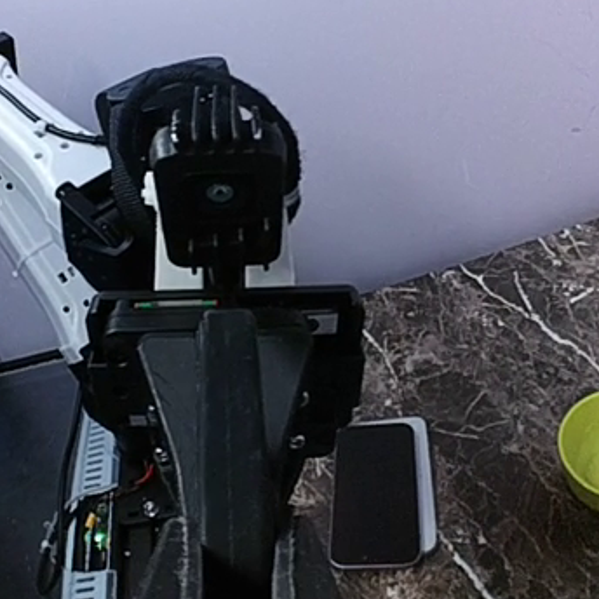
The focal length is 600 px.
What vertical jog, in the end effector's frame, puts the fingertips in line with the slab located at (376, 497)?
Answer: Move 29.8 centimeters down.
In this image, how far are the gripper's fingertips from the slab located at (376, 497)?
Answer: Looks like 41.0 centimeters.
